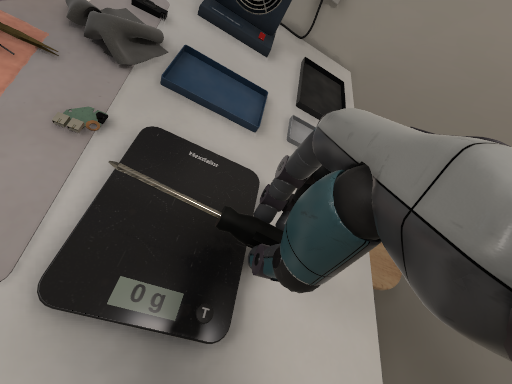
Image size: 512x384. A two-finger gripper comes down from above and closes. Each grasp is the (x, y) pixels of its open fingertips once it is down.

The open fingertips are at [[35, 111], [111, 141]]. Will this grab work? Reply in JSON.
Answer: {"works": true}

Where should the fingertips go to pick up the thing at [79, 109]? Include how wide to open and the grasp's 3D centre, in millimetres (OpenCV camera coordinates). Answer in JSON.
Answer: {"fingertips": [[39, 117], [117, 120]], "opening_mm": 76, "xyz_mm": [-208, -87, 288]}

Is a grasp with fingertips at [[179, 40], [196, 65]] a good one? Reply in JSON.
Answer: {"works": true}

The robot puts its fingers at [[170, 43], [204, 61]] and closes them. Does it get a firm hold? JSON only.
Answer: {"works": false, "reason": "finger_hits_object"}

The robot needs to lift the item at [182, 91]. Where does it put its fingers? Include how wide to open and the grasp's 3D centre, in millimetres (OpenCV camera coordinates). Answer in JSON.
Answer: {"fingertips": [[187, 108], [209, 95]], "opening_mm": 56, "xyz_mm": [-92, -146, 390]}

